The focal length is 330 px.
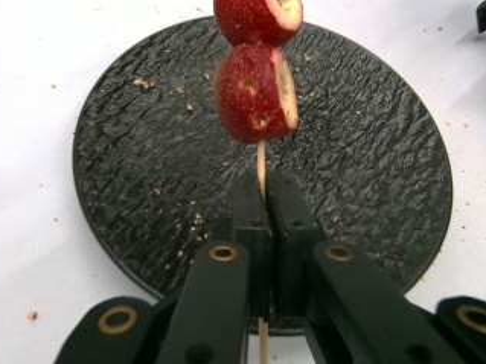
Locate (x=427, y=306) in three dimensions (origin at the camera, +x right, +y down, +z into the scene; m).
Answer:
(0.095, 0.064, 0.174)

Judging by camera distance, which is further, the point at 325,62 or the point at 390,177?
the point at 325,62

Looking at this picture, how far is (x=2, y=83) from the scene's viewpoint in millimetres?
208

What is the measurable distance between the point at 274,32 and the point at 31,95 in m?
0.186

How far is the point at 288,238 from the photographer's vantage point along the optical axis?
0.251 feet

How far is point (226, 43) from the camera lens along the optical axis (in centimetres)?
22.9

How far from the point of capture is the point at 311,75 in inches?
8.97

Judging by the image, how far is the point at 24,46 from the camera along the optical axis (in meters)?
0.226

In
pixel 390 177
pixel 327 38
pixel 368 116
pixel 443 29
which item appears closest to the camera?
pixel 390 177

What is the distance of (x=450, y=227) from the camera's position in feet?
0.653

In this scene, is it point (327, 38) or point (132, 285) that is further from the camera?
point (327, 38)

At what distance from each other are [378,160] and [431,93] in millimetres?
98

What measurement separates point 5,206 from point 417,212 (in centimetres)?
22.1

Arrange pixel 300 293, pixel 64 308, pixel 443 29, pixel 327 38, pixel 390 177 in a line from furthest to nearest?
pixel 443 29, pixel 327 38, pixel 390 177, pixel 64 308, pixel 300 293

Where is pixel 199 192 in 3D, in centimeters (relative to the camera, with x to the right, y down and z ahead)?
(-2.4, 0.6, 17.7)

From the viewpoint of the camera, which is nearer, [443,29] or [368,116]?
[368,116]

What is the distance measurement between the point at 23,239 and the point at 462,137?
28.1 cm

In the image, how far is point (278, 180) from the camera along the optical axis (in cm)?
10.2

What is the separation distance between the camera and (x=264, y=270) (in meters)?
0.080

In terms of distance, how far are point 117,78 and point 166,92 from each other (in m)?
0.030

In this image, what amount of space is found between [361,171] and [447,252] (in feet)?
0.213

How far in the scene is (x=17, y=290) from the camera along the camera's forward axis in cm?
15.1

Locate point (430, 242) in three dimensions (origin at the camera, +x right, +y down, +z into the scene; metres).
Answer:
(0.093, 0.030, 0.168)
